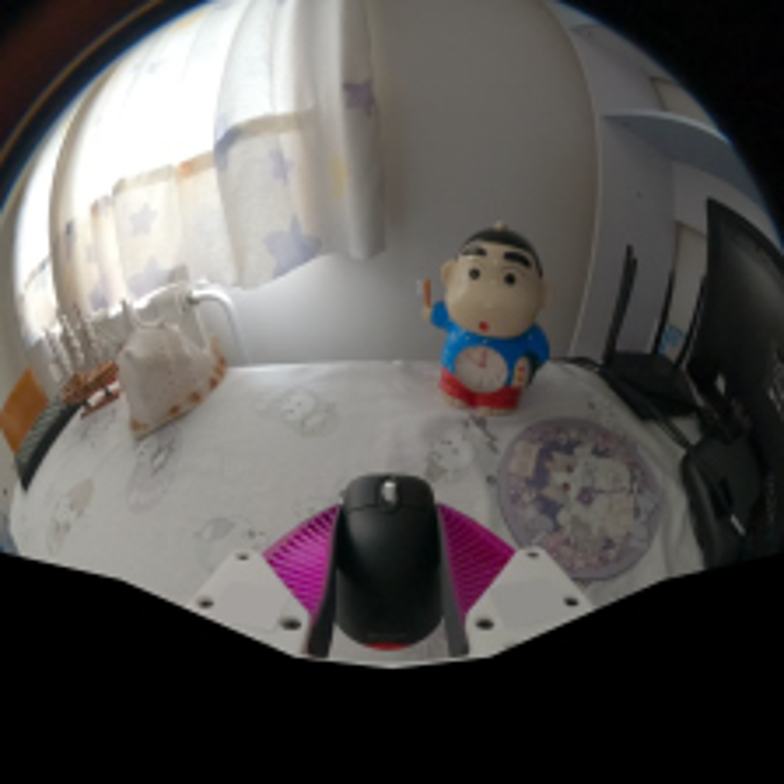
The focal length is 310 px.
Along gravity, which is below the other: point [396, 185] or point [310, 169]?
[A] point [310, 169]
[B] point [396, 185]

[B] point [396, 185]

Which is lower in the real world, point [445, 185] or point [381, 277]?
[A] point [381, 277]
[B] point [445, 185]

[A] point [381, 277]

